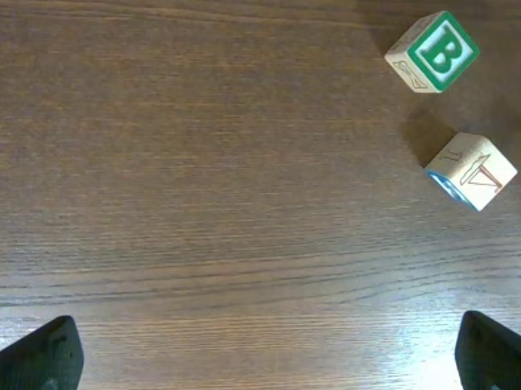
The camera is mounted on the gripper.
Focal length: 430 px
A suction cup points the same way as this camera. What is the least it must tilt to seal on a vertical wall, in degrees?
76°
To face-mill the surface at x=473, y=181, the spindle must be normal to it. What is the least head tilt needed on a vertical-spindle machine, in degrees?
1°
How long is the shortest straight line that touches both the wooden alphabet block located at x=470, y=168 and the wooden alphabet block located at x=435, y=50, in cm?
4 centimetres
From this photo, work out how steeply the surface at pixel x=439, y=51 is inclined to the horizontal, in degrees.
2°
